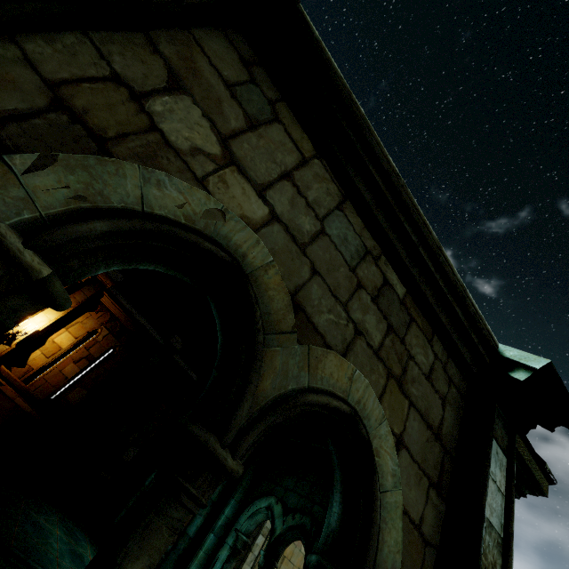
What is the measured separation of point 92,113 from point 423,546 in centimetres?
285

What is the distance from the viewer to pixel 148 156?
49.5 inches

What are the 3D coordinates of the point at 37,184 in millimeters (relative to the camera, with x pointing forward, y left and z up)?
(983, 853, 346)

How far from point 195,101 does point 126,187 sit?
2.26 ft

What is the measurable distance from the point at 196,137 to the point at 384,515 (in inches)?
88.7

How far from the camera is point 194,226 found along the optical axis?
1.31m

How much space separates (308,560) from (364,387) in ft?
3.15

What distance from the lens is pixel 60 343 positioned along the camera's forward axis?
10.2 meters

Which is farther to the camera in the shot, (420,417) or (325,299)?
(420,417)

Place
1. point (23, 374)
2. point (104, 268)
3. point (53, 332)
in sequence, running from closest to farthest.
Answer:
point (104, 268) < point (23, 374) < point (53, 332)

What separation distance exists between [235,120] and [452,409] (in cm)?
266

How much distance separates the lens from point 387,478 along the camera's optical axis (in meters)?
1.65

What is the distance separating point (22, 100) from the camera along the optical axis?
3.34 ft

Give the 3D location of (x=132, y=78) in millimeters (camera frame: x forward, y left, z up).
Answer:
(1312, 699, 950)

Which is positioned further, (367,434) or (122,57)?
(367,434)

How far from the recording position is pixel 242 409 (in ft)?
3.96

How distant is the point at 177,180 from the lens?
1313 millimetres

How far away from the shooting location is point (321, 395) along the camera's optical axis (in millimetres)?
1501

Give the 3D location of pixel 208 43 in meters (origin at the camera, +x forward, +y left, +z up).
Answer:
(1.67, 0.45, 1.41)

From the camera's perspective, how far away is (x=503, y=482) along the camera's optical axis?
2.19 meters

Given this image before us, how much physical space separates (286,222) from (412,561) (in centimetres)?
207

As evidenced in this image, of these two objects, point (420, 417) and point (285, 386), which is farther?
point (420, 417)

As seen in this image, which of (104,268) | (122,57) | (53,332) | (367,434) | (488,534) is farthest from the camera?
(53,332)
